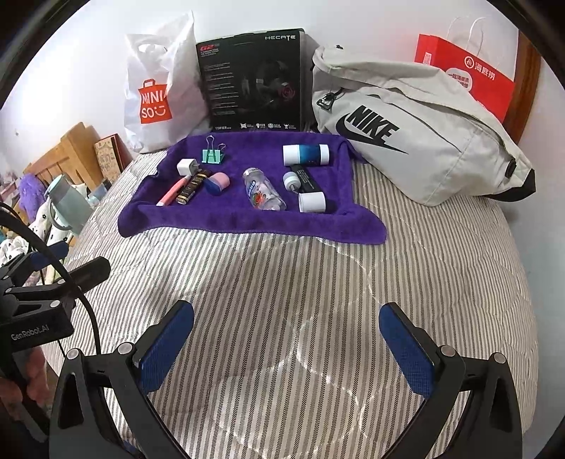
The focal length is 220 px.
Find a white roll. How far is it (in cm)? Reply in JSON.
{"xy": [309, 201], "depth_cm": 27.4}
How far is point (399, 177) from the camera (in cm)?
30.4
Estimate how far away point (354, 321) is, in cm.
21.4
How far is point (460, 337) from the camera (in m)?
0.183
